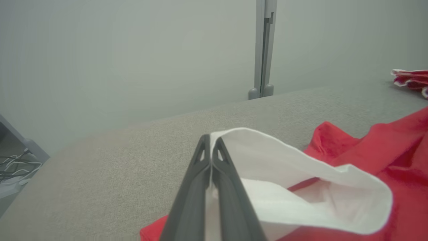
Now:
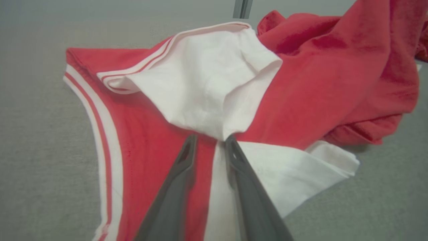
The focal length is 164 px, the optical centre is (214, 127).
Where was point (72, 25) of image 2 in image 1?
[126, 150]
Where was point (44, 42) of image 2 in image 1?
[107, 182]
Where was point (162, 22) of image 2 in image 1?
[203, 128]
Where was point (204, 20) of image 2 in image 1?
[241, 115]
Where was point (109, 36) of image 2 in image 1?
[163, 165]
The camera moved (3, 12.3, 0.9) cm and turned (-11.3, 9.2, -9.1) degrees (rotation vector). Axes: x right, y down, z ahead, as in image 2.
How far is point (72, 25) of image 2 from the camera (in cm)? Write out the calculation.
In image 1: (126, 150)
Lens distortion: too large to triangulate
Depth by eye ≈ 25.0 cm
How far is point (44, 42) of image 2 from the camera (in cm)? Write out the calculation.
In image 1: (107, 182)
Lens distortion: too large to triangulate
Depth by eye ≈ 20.9 cm
